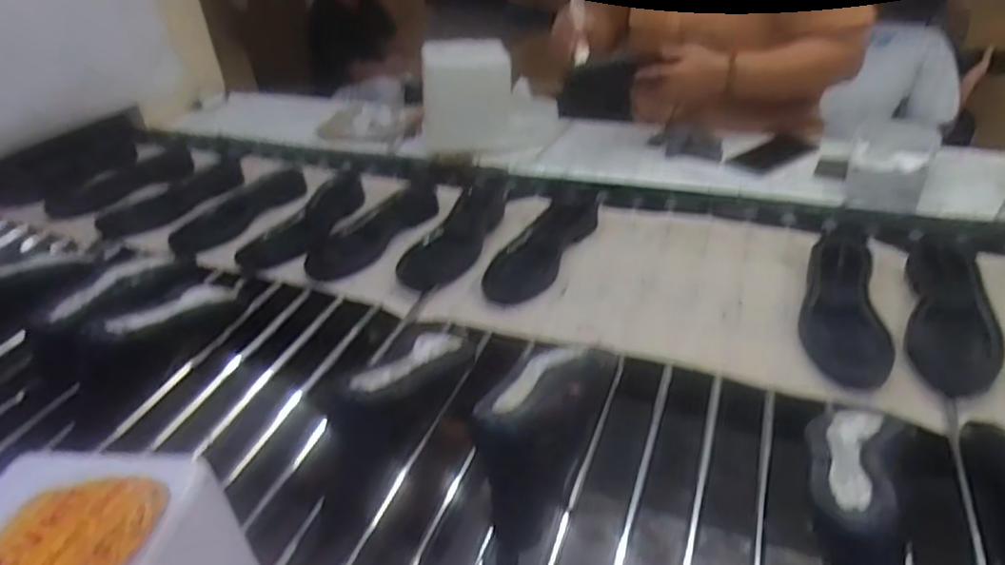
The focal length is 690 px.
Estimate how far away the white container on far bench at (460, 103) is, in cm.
125.8
